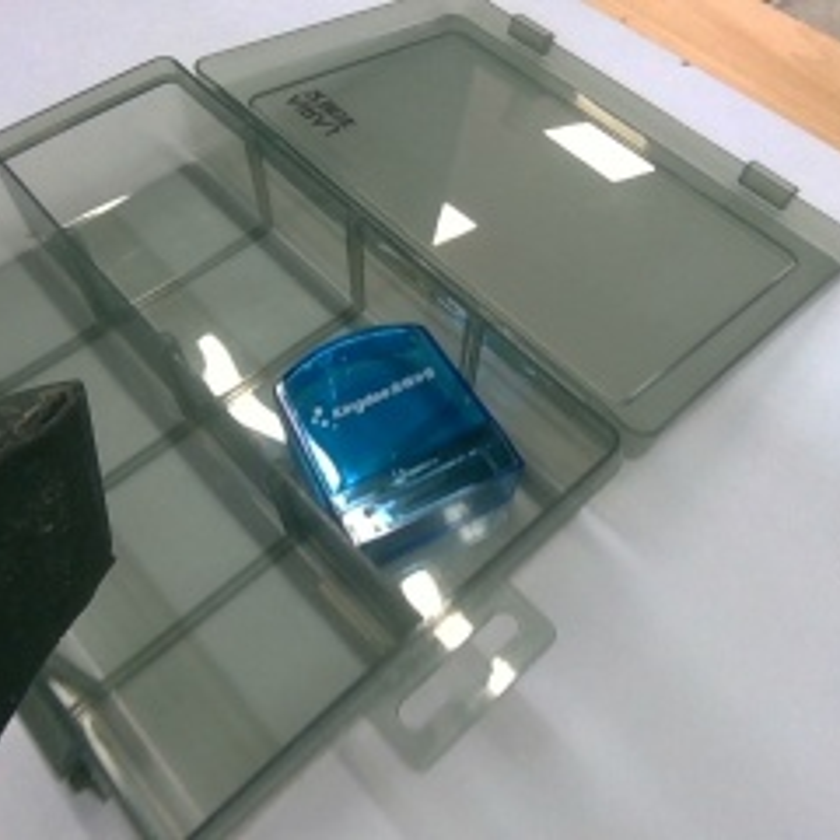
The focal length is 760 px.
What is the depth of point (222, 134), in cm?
28.0
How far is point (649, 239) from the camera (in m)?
0.264
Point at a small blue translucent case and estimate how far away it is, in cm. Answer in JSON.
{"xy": [404, 449], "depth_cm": 19.6}
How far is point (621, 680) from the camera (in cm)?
19.1
